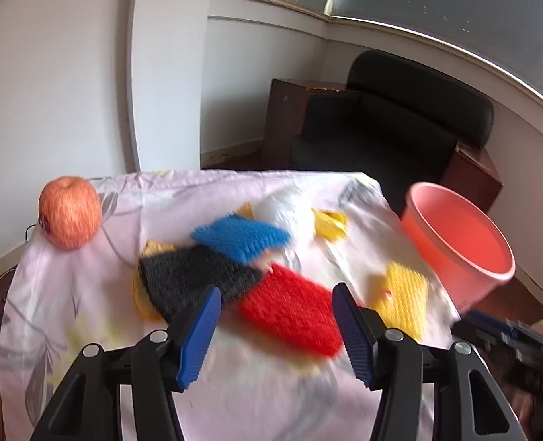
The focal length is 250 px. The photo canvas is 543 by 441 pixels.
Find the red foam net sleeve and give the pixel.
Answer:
(291, 311)

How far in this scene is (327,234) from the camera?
10.86 inches

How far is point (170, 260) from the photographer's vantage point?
0.636ft

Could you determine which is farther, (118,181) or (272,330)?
(118,181)

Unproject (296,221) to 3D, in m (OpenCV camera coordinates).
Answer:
(0.024, 0.001, 0.232)

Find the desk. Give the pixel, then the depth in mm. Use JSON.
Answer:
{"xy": [239, 414], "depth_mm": 131}

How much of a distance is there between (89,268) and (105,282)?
0.097 feet

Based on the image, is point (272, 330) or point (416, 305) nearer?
point (272, 330)

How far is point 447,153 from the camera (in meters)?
0.862

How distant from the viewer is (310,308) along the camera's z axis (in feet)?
0.622

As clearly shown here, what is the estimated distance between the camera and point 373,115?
105.4 cm

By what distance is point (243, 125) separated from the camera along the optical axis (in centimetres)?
136.2

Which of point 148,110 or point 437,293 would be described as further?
point 148,110

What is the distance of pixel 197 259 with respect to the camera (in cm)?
20.5

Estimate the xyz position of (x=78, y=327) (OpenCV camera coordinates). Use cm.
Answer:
(-16.9, 9.1, 14.8)

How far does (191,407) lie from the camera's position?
129 millimetres

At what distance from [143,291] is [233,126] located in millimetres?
1291

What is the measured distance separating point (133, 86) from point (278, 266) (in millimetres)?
786

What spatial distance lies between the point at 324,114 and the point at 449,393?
1.032 m
